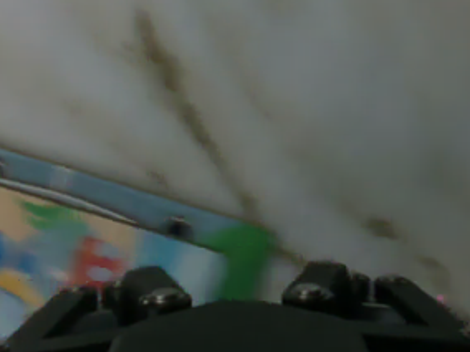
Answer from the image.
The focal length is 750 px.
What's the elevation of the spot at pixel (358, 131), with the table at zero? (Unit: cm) About 0.0 cm.
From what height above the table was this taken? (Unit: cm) About 28.7 cm.
